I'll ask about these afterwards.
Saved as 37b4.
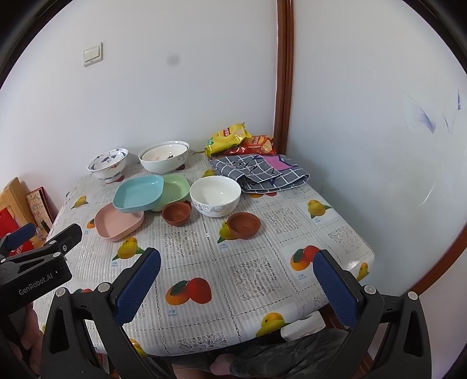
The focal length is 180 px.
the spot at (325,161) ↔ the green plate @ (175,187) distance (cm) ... 54.2
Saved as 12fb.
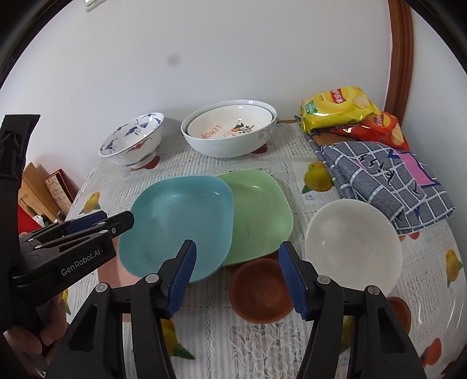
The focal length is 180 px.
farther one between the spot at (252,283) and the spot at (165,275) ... spot at (252,283)
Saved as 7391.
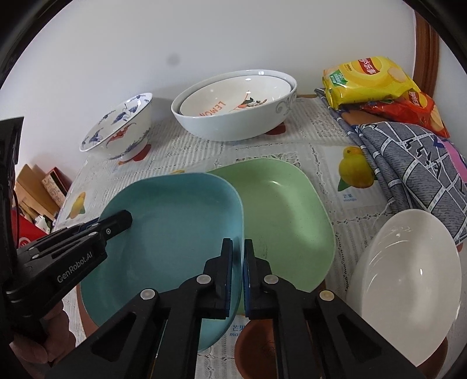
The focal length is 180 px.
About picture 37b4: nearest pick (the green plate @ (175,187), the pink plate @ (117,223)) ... pink plate
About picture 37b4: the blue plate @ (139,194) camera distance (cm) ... 44.4
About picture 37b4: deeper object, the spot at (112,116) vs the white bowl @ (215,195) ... spot at (112,116)
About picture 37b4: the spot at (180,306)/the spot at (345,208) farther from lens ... spot at (345,208)
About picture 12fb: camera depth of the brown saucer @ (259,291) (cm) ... 17.9
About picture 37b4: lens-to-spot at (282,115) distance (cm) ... 76.3
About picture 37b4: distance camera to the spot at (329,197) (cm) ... 63.4
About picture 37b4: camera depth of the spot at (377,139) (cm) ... 37.7
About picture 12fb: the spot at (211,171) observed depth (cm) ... 32.4
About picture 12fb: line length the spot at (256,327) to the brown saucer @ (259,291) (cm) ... 4.4
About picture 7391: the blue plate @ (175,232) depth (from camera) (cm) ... 15.6
